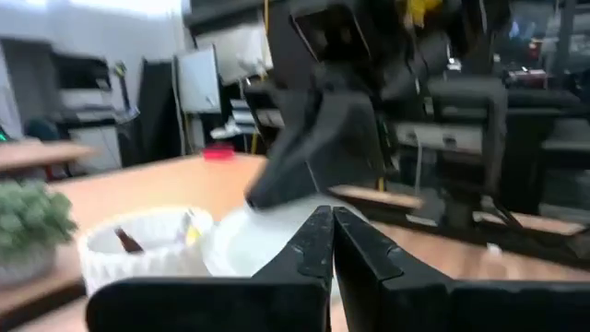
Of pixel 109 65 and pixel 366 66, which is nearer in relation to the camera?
pixel 366 66

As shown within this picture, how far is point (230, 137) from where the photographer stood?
2618 millimetres

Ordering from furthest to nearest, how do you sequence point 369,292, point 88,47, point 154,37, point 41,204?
point 154,37 → point 88,47 → point 41,204 → point 369,292

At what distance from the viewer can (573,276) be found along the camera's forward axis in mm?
395

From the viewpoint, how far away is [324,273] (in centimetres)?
6.1

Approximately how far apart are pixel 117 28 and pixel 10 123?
1.603m

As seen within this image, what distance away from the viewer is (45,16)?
3082 mm

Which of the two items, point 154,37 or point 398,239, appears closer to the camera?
point 398,239

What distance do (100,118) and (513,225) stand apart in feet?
11.323

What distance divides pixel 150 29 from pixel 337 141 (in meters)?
4.448

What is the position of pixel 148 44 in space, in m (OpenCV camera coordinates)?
(-1.905, -1.592, 3.789)

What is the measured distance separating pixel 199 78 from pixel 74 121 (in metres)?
1.555

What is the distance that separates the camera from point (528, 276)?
1.309 ft

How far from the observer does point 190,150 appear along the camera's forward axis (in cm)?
425.3

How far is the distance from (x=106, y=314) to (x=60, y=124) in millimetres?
3539

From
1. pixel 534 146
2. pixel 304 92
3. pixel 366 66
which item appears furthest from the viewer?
pixel 534 146

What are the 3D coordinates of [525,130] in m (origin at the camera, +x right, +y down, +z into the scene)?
(0.543, -0.093, 0.707)

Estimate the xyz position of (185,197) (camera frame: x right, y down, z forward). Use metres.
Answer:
(-0.301, 0.077, 0.802)

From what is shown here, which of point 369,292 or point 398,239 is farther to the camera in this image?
point 398,239

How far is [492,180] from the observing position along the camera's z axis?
0.521 ft

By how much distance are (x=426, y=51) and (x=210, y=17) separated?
4198mm

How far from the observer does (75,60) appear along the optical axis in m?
2.775

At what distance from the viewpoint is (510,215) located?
0.499 metres
